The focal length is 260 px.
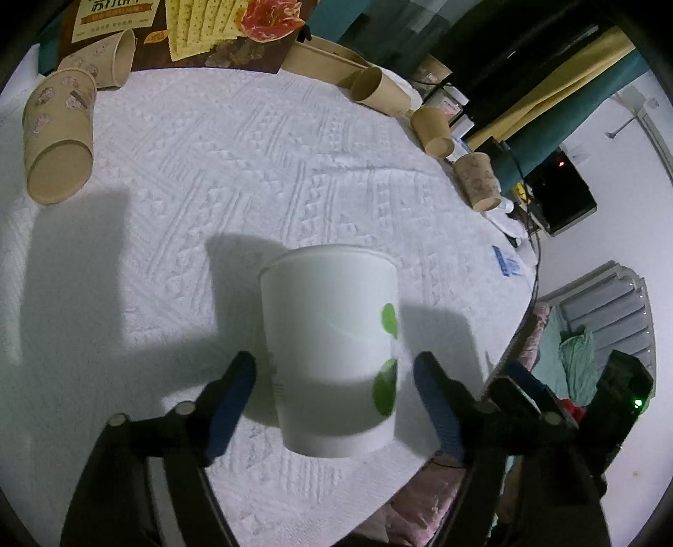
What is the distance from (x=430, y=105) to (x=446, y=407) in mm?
643

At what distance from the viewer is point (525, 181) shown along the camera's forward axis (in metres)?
1.224

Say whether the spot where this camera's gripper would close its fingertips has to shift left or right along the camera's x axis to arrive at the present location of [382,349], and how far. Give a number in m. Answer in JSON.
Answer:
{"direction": "right", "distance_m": 0.020}

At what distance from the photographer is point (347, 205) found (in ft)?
0.734

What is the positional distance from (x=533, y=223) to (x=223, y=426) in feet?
5.716

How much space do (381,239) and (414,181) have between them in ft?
0.466

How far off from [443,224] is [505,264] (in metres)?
0.173

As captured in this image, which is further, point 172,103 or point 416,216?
point 416,216

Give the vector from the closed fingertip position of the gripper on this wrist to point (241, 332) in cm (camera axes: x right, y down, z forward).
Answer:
(-5.1, -0.9, 0.6)

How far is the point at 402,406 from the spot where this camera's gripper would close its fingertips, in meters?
0.083

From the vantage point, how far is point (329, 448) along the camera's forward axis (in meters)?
0.090

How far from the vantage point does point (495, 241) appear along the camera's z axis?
38.8 cm

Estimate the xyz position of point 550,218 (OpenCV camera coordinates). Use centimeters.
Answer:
(145.3, -46.3, 122.8)

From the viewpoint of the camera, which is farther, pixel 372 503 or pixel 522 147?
pixel 522 147

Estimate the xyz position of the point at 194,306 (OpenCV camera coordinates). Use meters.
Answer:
(-0.077, 0.011, 0.128)

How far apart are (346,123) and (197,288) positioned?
0.952ft

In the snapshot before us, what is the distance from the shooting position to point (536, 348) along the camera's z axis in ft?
3.409

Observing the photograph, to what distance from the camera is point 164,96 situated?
0.552 ft

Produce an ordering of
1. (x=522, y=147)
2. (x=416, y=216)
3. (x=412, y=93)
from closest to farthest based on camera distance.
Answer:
(x=416, y=216), (x=412, y=93), (x=522, y=147)

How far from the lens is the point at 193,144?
0.548ft

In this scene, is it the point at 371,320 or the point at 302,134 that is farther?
the point at 302,134

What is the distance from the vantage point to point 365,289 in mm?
99

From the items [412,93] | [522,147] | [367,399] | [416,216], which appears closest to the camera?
[367,399]

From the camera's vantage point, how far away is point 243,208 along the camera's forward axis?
0.169m

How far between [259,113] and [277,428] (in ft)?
0.927

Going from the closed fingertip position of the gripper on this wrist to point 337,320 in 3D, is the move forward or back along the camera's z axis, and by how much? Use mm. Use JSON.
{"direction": "back", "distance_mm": 36}

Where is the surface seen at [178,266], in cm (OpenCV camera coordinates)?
(-9.0, -1.2, 13.1)
